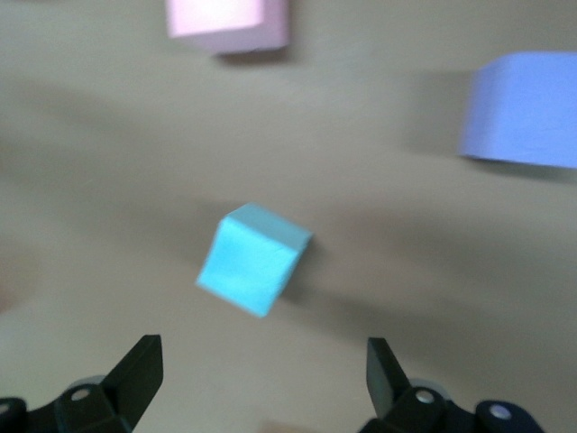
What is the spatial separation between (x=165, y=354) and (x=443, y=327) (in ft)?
0.937

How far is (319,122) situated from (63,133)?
0.864 feet

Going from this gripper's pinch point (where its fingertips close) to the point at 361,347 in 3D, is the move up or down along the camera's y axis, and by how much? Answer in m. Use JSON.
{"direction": "down", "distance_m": 0.059}

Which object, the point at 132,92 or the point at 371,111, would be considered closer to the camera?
the point at 371,111

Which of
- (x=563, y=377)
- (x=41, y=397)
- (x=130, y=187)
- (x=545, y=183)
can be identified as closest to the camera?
(x=545, y=183)

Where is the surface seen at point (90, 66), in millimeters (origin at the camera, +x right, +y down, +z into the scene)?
(-190, -144, 328)

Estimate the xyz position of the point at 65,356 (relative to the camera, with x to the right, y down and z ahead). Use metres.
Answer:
(-0.275, 0.169, 0.421)

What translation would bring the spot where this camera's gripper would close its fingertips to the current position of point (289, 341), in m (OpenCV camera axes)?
(0.010, 0.060, 0.173)

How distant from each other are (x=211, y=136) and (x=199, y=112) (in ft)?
0.078

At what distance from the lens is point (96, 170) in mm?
351

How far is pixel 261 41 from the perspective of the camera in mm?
265

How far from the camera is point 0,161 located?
1.246 ft

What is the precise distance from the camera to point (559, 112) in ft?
0.629

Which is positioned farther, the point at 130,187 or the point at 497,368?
the point at 130,187

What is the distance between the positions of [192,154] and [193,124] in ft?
0.088

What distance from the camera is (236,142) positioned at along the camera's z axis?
1.011 ft

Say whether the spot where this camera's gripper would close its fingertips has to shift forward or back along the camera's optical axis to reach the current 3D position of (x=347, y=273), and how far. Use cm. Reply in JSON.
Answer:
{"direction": "forward", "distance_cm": 14.3}

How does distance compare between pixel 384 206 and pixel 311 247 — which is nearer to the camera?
pixel 384 206

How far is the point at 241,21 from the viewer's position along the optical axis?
0.737ft

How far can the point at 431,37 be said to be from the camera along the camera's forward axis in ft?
0.831

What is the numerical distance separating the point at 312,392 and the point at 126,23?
38.7 cm

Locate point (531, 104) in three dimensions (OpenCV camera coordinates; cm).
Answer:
(13.6, -6.4, 19.5)

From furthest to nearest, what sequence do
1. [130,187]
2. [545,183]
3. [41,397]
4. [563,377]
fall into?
[41,397]
[130,187]
[563,377]
[545,183]

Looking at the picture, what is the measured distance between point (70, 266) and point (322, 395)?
306 millimetres

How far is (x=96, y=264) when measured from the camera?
14.90 inches

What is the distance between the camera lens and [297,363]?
339 millimetres

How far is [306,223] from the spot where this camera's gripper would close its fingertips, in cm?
15.6
